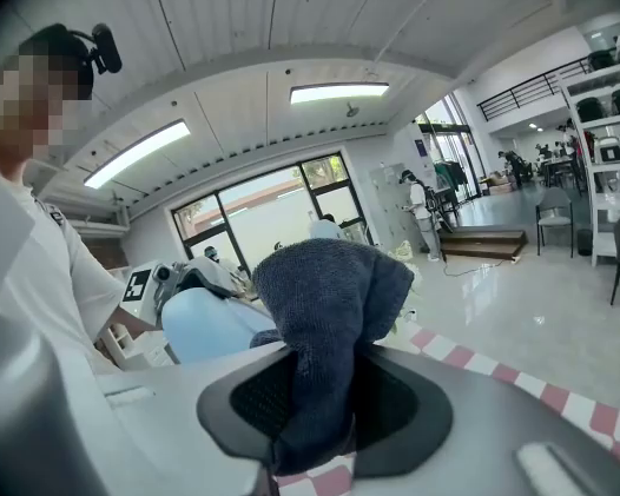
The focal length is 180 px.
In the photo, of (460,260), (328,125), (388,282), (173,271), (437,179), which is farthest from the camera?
(437,179)

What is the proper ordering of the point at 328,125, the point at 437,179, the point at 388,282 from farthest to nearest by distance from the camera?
the point at 437,179, the point at 328,125, the point at 388,282

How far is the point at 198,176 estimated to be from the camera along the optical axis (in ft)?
9.121

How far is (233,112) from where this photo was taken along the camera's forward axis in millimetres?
1863

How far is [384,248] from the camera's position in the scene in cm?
323.7

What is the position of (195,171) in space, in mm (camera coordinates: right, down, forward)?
(-2015, -1335, 2755)

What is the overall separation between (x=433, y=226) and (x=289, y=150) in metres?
2.822

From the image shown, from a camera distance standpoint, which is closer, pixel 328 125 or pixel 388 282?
pixel 388 282

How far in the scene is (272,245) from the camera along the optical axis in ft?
10.892

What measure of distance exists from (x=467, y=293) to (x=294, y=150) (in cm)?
345.2

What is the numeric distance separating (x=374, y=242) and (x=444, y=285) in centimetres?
184.1

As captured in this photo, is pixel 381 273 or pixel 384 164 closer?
pixel 381 273

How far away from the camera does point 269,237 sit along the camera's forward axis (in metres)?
3.311

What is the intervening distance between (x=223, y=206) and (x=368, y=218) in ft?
9.208

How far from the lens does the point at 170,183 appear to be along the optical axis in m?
2.676

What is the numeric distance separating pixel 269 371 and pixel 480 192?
21.443ft

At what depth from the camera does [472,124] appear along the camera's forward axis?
3603 mm

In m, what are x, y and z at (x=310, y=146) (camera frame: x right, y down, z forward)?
(-0.015, -1.917, 3.147)

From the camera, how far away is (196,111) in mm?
1557

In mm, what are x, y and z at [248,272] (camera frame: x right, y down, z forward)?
(-1134, 445, 3190)

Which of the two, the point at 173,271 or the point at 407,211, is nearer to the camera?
the point at 173,271

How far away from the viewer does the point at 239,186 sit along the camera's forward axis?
320.9cm

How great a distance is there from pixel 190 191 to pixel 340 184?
2.824 m
